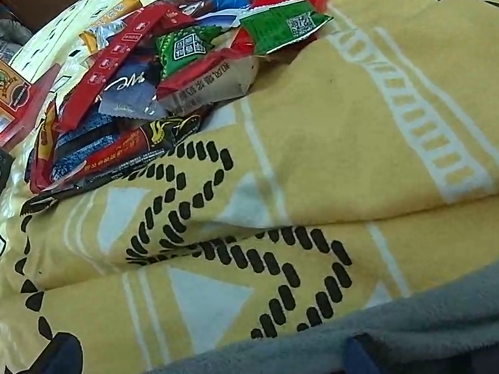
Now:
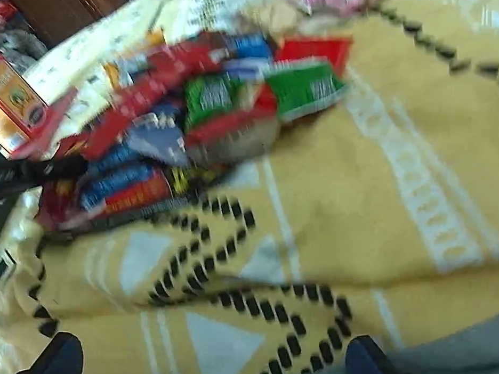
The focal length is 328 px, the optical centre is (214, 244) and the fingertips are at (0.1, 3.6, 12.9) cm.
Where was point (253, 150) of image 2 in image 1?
[230, 93]
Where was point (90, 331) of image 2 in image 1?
[73, 298]
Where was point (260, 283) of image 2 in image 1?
[243, 227]
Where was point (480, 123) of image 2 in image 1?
[474, 43]
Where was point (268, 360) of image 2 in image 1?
[259, 315]
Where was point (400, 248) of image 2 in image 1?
[396, 175]
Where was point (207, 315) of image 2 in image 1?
[190, 269]
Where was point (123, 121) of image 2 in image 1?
[95, 84]
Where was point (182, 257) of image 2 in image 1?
[157, 208]
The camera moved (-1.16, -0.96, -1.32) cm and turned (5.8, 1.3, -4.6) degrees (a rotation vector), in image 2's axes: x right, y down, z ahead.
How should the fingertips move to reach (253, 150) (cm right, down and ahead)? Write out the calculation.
Match in image 1: (230, 93)
Lens distortion: significant, but it mostly cancels in the depth
Corrected for the turn = (230, 93) rotated by (-5.8, -1.3, 4.6) degrees = (232, 133)
Shift in x = 232 - 253 = -21 px
Pixels from centre = 232 - 214 = 18 px
Depth = (focal length · move right - pixels from centre · move ahead) / shift = (328 · (-1.16) - 18 · (-1.32)) / (-21) = (-380.48 - (-23.76)) / (-21) = -356.72 / (-21) = 17.0 cm
Right of the camera ≈ 2.1 cm
Down from the camera ≈ -5.0 cm
From the fingertips = (right, down, depth) - fingertips = (2.1, -5.0, 17.0) - (0.1, 3.6, 12.9) = (2.0, -8.6, 4.1) cm
Between the fingers? no
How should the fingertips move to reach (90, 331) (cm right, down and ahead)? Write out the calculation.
Match in image 1: (73, 298)
Lens distortion: significant, but it mostly cancels in the depth
Corrected for the turn = (73, 298) rotated by (-5.8, -1.3, 4.6) degrees = (56, 321)
Shift in x = 56 - 90 = -34 px
Pixels from centre = 56 - 214 = -158 px
Depth = (focal length · move right - pixels from centre · move ahead) / shift = (328 · (-1.16) - (-158) · (-1.32)) / (-34) = (-380.48 - 208.56) / (-34) = -589.04 / (-34) = 17.3 cm
Right of the camera ≈ -7.1 cm
Down from the camera ≈ 4.9 cm
From the fingertips = (right, down, depth) - fingertips = (-7.1, 4.9, 17.3) - (0.1, 3.6, 12.9) = (-7.2, 1.3, 4.4) cm
Between the fingers? no
